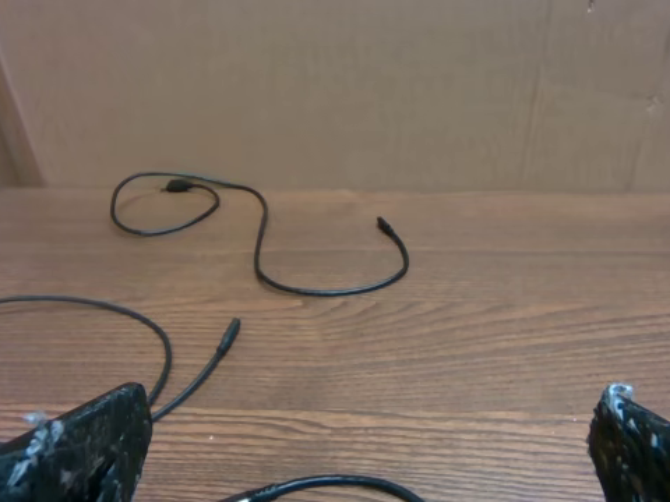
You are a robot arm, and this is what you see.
(1) What is the distance between the camera and the point at (434, 193)? (Unit: inches) Leave out the unit.
Solution: 23.4
(2) What is the distance between the camera and the point at (471, 195)? (Unit: inches) Leave out the unit.
Solution: 22.9
(3) What is the distance between the camera and the point at (499, 25)? (Unit: inches) Leave out the unit.
Solution: 19.8
(4) What is the distance between the camera and the point at (425, 460)? (Unit: inches) Leave out the unit.
Solution: 10.4
(5) What is the distance between the camera and the point at (501, 395)? (Unit: inches) Leave out the unit.
Solution: 11.8
(6) What is the distance between the camera and the point at (571, 448)? (Unit: inches) Leave out the unit.
Solution: 10.3
(7) Report the point-to-point distance between the point at (571, 448) and the point at (425, 460). (Unit: inches) Leave out the unit.
Solution: 3.5
